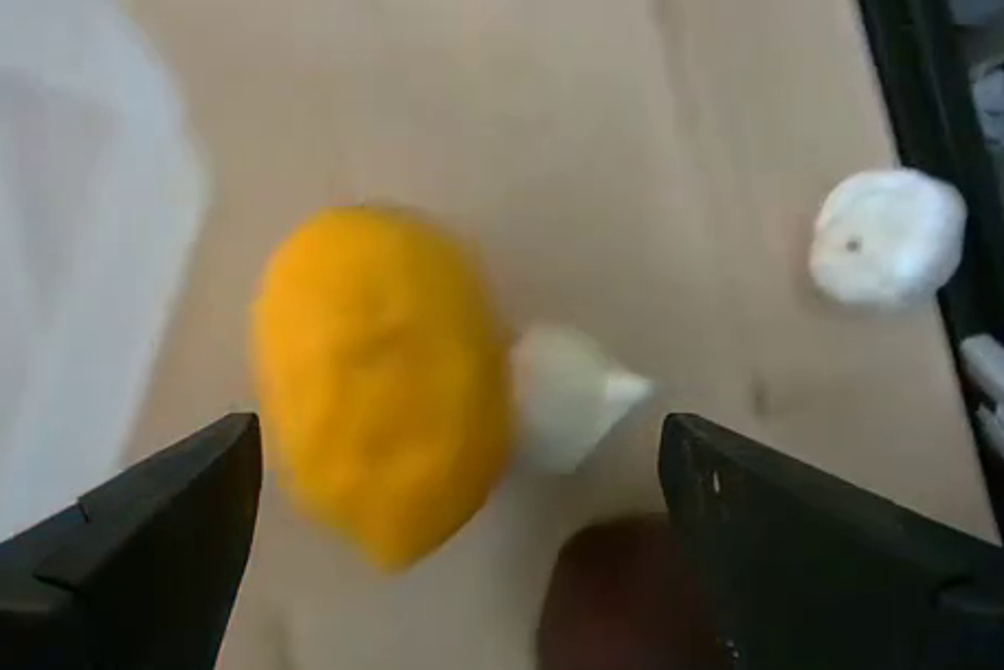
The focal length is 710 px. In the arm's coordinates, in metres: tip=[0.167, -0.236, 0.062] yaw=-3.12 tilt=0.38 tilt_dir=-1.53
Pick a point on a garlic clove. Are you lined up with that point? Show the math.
Garlic clove: at (578, 392)
Going straight down, the gripper lands at: (458, 429)
Offset right in the image: about 0.034 m
Offset up in the image: about 0.004 m
Image right, in the arm's axes = (cos(yaw), sin(yaw)) = (cos(-3.12), sin(-3.12)) = (-1.000, -0.022)
Image up, in the arm's axes = (-sin(yaw), cos(yaw)) = (0.022, -1.000)
Move = offset right * image right + offset up * image up = 0.034 * (-1.000, -0.022) + 0.004 * (0.022, -1.000) = (-0.034, -0.005) m
New position = tip + move = (0.167, -0.236) + (-0.034, -0.005) = (0.133, -0.241) m
Distance to move = sqrt((-0.034)^2 + (-0.005)^2) = 0.034 m
Lined up (within 0.02 m)? 0.034 >= 0.02, so no
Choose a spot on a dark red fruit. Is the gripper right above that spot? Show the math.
Dark red fruit: at (642, 618)
Going straight down, the gripper lands at: (458, 429)
Offset right in the image: about 0.038 m
Offset up in the image: about -0.040 m
Image right, in the arm's axes = (cos(yaw), sin(yaw)) = (cos(-3.12), sin(-3.12)) = (-1.000, -0.022)
Image up, in the arm's axes = (-sin(yaw), cos(yaw)) = (0.022, -1.000)
Move = offset right * image right + offset up * image up = 0.038 * (-1.000, -0.022) + (-0.040) * (0.022, -1.000) = (-0.039, 0.039) m
New position = tip + move = (0.167, -0.236) + (-0.039, 0.039) = (0.128, -0.197) m
Distance to move = sqrt((-0.039)^2 + 0.039^2) = 0.055 m
Lined up (within 0.02 m)? 0.055 >= 0.02, so no
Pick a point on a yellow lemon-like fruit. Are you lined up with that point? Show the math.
Yellow lemon-like fruit: at (381, 409)
Going straight down, the gripper lands at: (458, 429)
Offset right in the image: about -0.015 m
Offset up in the image: about 0.003 m
Image right, in the arm's axes = (cos(yaw), sin(yaw)) = (cos(-3.12), sin(-3.12)) = (-1.000, -0.022)
Image up, in the arm's axes = (-sin(yaw), cos(yaw)) = (0.022, -1.000)
Move = offset right * image right + offset up * image up = -0.015 * (-1.000, -0.022) + 0.003 * (0.022, -1.000) = (0.015, -0.003) m
New position = tip + move = (0.167, -0.236) + (0.015, -0.003) = (0.182, -0.239) m
Distance to move = sqrt(0.015^2 + (-0.003)^2) = 0.015 m
Lined up (within 0.02 m)? 0.015 < 0.02, so yes
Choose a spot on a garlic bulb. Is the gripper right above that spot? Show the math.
Garlic bulb: at (886, 238)
Going straight down, the gripper lands at: (458, 429)
Offset right in the image: about 0.098 m
Offset up in the image: about 0.040 m
Image right, in the arm's axes = (cos(yaw), sin(yaw)) = (cos(-3.12), sin(-3.12)) = (-1.000, -0.022)
Image up, in the arm's axes = (-sin(yaw), cos(yaw)) = (0.022, -1.000)
Move = offset right * image right + offset up * image up = 0.098 * (-1.000, -0.022) + 0.040 * (0.022, -1.000) = (-0.097, -0.042) m
New position = tip + move = (0.167, -0.236) + (-0.097, -0.042) = (0.070, -0.278) m
Distance to move = sqrt((-0.097)^2 + (-0.042)^2) = 0.106 m
Lined up (within 0.02 m)? 0.106 >= 0.02, so no
